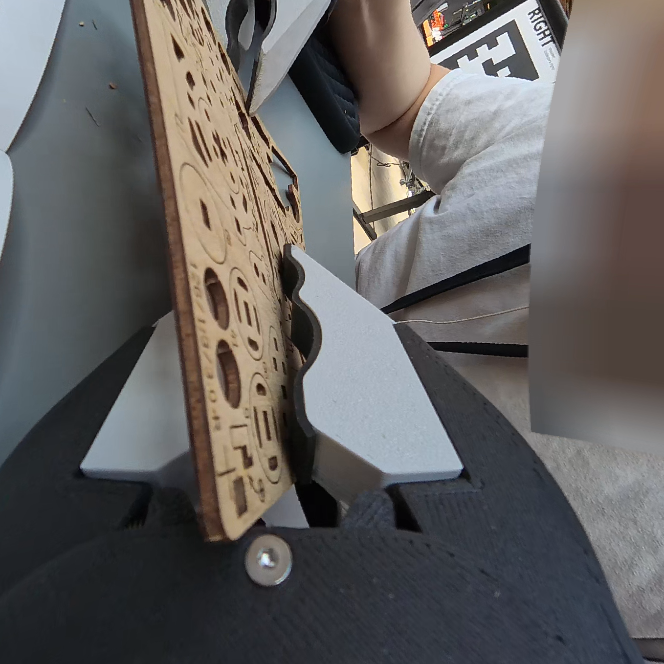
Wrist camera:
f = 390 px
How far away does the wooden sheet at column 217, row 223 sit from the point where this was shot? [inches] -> 2.9 in
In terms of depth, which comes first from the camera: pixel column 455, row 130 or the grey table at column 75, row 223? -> the grey table at column 75, row 223
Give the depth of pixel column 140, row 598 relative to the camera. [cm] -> 4.8 cm
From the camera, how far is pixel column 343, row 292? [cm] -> 10.9 cm
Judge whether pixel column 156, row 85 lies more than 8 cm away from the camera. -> no
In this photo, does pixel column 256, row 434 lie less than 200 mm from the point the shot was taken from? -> yes
